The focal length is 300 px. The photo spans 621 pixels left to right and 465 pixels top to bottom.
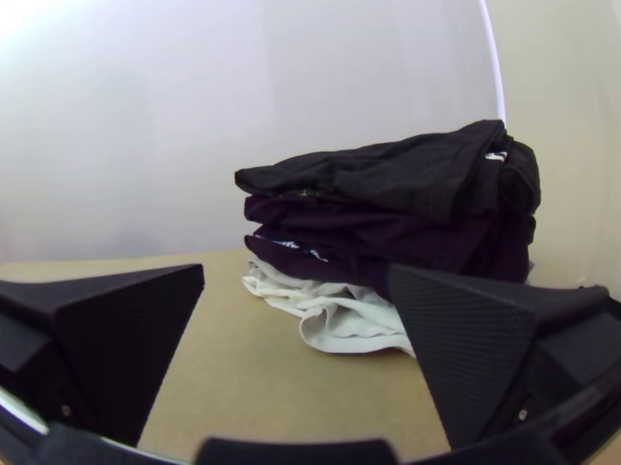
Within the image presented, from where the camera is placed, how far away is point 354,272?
28.3 centimetres

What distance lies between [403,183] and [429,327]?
0.168 metres

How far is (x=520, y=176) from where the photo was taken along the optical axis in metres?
0.182

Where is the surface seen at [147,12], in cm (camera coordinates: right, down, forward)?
(-40.2, -53.2, 49.6)

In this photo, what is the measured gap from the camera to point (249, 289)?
15.39 inches

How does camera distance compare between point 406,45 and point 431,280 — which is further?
point 406,45

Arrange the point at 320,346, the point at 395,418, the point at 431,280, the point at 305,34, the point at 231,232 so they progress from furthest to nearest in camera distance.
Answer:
the point at 231,232 → the point at 305,34 → the point at 320,346 → the point at 395,418 → the point at 431,280

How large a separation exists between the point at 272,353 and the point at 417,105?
1.999 feet

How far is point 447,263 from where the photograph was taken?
0.703 feet

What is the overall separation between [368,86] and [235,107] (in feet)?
0.999

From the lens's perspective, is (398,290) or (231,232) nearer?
(398,290)

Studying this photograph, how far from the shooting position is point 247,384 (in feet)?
0.801

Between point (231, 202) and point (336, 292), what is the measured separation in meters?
0.443

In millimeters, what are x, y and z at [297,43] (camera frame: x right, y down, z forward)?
(-27, -417, 560)

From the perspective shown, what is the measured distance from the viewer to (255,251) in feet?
1.240

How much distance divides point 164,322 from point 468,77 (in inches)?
31.47

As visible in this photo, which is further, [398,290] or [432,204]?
[432,204]

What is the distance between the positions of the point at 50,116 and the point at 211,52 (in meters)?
0.537

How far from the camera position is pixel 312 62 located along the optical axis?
0.577m

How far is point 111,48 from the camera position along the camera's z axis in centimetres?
51.7

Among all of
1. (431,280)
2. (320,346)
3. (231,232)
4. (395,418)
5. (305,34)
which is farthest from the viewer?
(231,232)

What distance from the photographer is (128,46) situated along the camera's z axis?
0.522m

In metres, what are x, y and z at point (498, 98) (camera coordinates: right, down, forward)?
(0.509, -0.339, 0.616)
